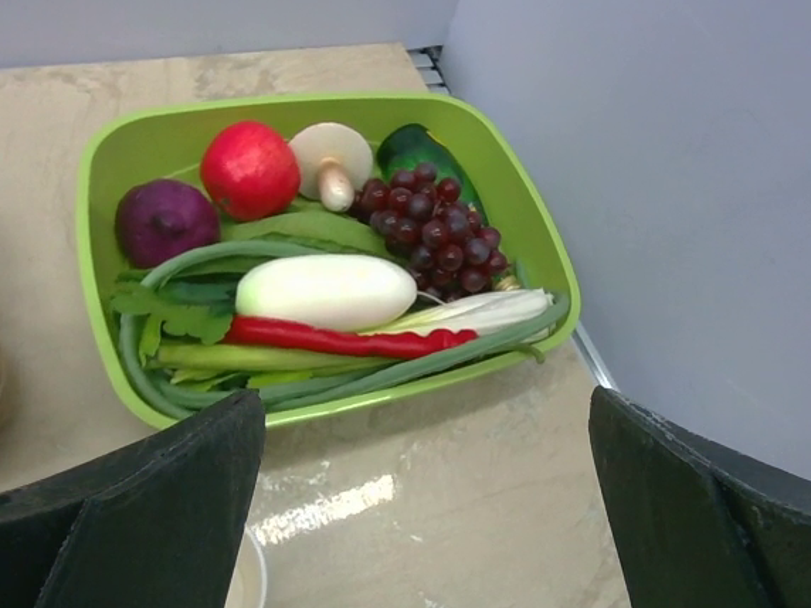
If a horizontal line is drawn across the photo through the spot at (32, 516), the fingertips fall above it.
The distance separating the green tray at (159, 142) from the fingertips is 40.8 centimeters.
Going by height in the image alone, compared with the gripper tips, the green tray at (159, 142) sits higher.
